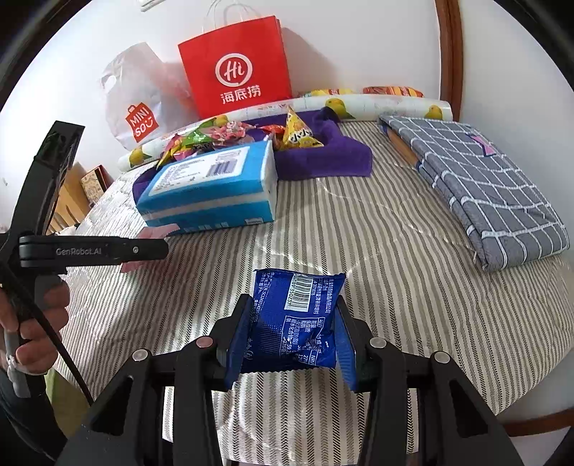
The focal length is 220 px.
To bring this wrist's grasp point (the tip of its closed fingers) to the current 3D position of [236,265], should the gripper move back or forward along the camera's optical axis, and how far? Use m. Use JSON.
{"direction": "forward", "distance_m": 0.068}

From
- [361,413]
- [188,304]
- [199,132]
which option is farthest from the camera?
[199,132]

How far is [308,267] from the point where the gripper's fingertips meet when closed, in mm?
59

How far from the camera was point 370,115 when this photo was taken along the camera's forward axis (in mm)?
401

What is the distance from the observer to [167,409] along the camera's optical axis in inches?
4.39

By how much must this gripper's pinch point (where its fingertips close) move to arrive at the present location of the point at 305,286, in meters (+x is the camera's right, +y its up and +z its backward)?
(0.006, 0.014, 0.010)

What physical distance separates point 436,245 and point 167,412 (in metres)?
0.27

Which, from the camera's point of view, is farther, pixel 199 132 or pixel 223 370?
pixel 199 132

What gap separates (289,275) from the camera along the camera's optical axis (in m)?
0.13

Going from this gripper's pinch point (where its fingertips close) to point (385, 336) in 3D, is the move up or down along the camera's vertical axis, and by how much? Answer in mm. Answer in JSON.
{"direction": "down", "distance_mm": 29}

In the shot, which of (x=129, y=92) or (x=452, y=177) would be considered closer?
(x=452, y=177)

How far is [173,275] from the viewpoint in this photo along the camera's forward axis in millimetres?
200

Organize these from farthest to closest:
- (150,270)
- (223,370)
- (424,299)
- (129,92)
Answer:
(129,92) → (150,270) → (424,299) → (223,370)

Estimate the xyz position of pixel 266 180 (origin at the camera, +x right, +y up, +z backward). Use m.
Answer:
(-0.024, 0.059, -0.198)

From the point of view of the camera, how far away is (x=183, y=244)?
228 millimetres

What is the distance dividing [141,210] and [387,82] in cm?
66.2

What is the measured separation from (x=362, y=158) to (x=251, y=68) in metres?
0.34

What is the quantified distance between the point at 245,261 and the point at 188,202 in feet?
0.28

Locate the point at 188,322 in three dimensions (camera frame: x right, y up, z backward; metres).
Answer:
(-0.086, -0.066, -0.164)

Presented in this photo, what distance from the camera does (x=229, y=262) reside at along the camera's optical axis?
200mm

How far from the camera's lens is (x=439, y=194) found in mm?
221

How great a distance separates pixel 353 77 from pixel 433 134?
1.104 ft

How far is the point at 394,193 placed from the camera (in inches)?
9.28

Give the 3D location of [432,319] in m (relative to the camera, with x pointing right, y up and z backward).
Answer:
(0.106, -0.056, -0.136)

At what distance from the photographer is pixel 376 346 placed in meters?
0.07

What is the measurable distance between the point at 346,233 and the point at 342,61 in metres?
0.54
